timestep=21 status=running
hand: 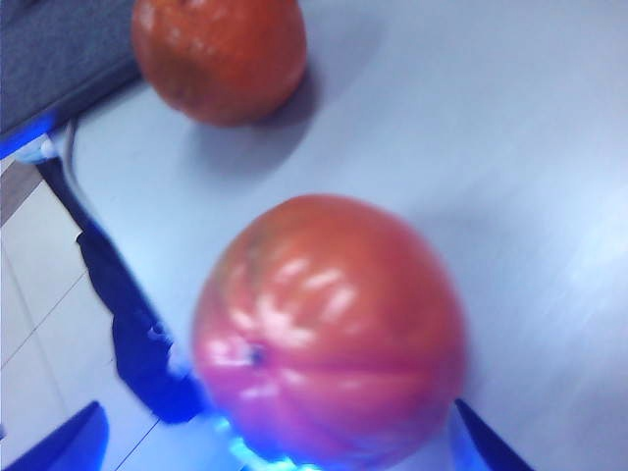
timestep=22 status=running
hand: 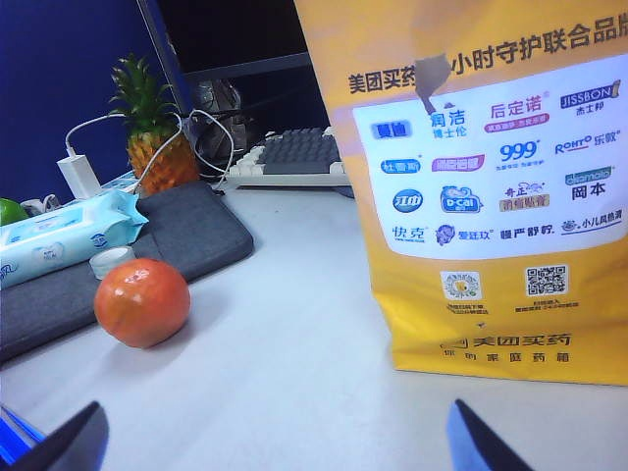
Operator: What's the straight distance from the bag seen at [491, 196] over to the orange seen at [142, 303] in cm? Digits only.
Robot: 29.2
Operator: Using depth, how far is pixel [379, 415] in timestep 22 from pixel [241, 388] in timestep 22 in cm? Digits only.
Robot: 11.0
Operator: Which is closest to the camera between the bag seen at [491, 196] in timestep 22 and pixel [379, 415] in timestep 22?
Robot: bag seen at [491, 196] in timestep 22
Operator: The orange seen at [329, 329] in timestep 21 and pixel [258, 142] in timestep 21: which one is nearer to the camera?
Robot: orange seen at [329, 329] in timestep 21
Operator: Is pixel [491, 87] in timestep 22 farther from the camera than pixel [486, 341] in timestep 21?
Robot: Yes.
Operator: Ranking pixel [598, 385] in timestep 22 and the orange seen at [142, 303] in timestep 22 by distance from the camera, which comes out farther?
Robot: orange seen at [142, 303] in timestep 22
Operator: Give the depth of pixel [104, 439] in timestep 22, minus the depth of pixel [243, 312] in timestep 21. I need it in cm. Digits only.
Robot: -2.3
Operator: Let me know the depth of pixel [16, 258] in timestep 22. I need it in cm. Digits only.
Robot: 53.3
